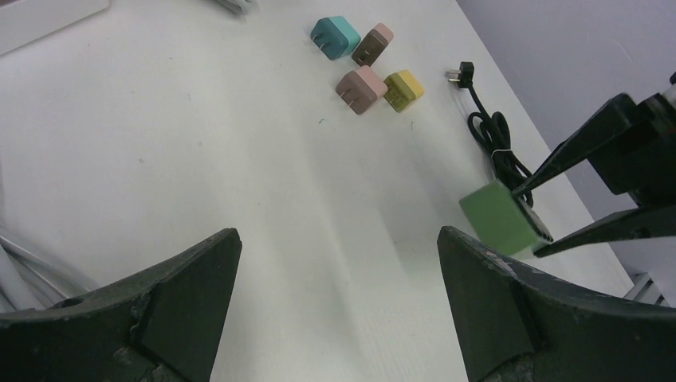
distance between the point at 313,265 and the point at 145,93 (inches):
7
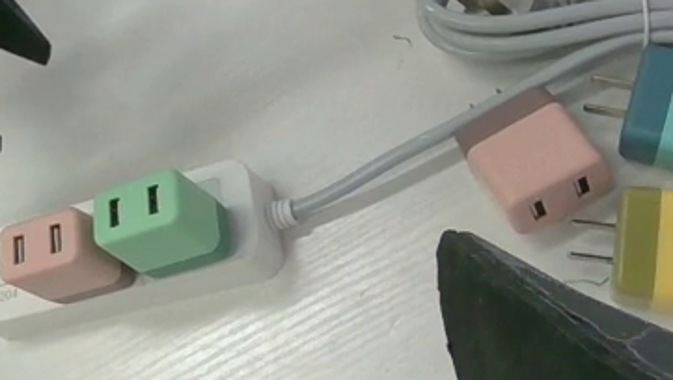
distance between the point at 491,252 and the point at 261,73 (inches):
11
